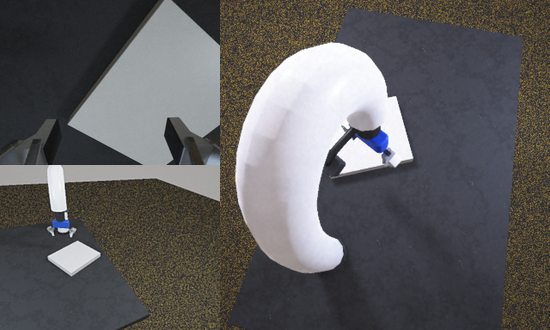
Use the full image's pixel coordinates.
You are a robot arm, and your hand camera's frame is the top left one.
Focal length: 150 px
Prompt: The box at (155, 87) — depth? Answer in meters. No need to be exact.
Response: Approximately 0.23 m

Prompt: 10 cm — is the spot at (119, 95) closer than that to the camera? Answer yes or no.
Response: No

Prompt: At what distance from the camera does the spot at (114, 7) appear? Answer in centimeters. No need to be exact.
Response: Approximately 21 cm

